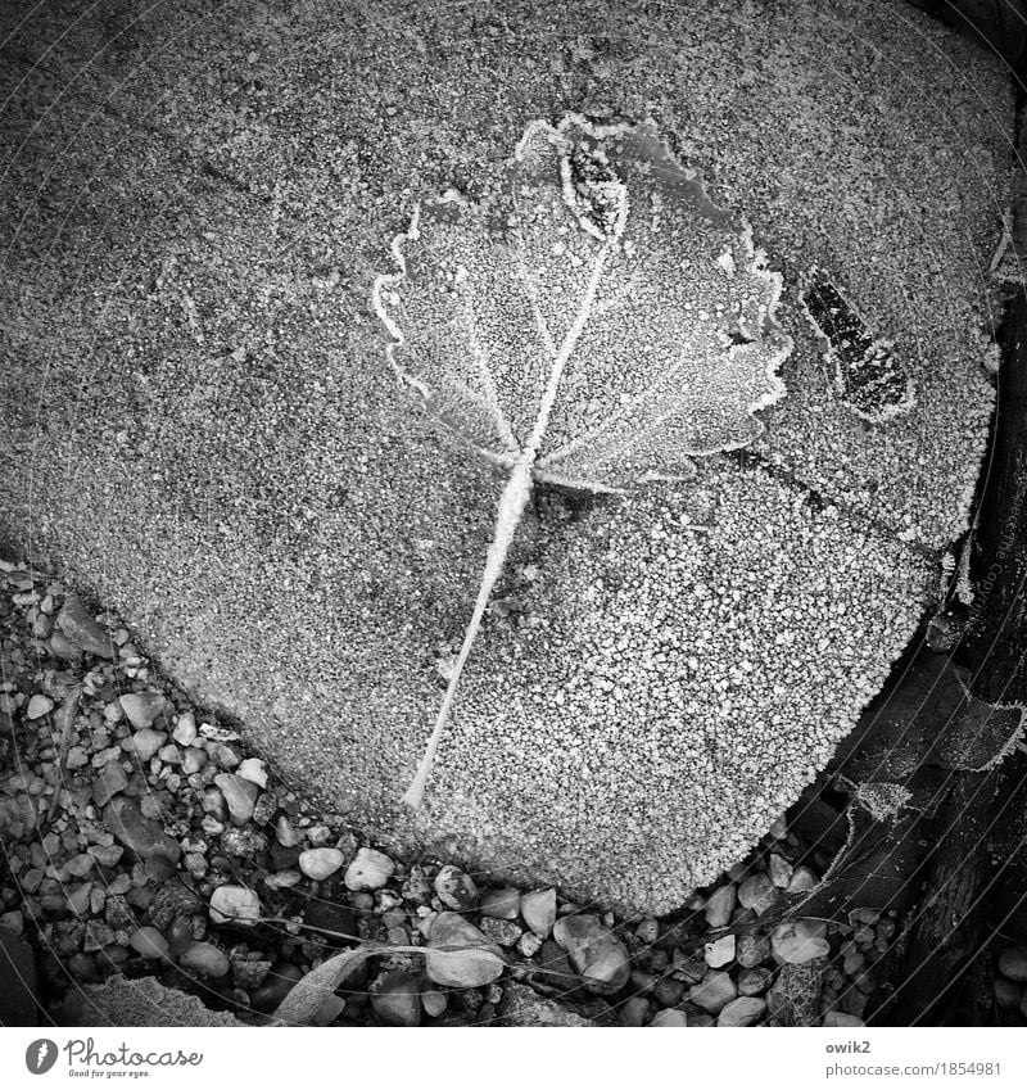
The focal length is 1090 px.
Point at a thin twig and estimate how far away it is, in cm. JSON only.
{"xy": [64, 743], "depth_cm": 15.9}
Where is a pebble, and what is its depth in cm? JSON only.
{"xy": [139, 830], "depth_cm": 15.7}
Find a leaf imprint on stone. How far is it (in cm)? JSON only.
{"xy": [583, 325], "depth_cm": 15.6}
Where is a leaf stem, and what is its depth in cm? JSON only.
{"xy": [507, 520], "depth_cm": 15.7}
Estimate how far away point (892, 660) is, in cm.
16.0
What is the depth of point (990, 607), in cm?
16.2
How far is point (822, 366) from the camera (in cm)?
15.8
